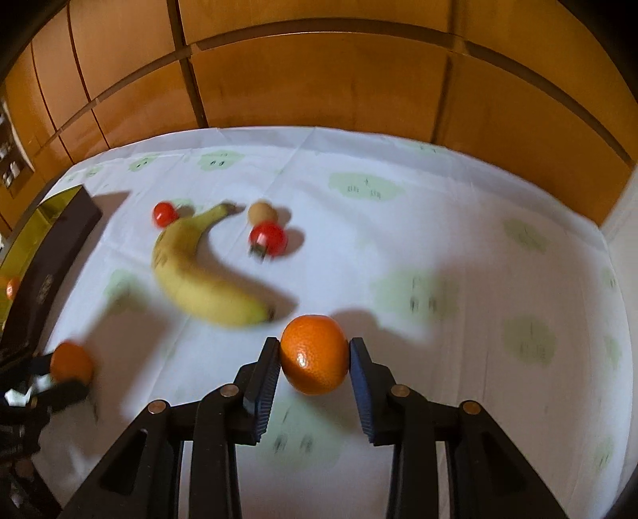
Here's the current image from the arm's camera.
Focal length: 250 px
Query: A box must be placed so both the small orange fruit near column 315, row 352 and the yellow banana are to its right in the image. Which one should it sit just beside, the yellow banana or the small orange fruit near column 315, row 352?
Result: The yellow banana
Query: If the small orange fruit near column 315, row 352 and the yellow banana exchange spots in this image, where does the small orange fruit near column 315, row 352 sit relative to the yellow banana, right or left?
Result: Left
Query: Does `assert z(the small orange fruit near column 315, row 352) >= z(the red tomato near column 269, row 240)` pass, with z the distance along the camera's optical axis?
Result: No
